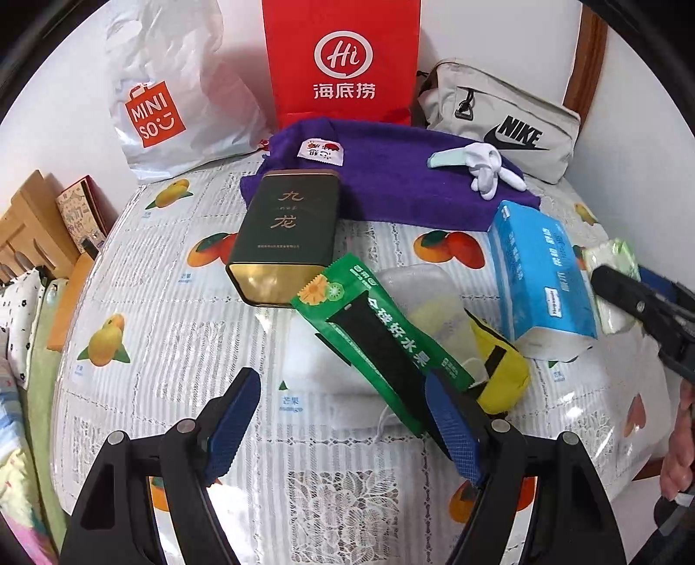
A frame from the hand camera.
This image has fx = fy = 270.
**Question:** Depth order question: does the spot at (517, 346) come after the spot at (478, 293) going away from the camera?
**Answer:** Nope.

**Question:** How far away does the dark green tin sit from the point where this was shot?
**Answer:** 185 millimeters.

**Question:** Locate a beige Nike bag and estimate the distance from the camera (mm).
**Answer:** (504, 122), 315 millimeters

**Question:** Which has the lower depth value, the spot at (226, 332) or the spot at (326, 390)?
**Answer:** The spot at (326, 390).

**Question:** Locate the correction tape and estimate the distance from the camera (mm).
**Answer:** No correction tape in view, so I can't say.

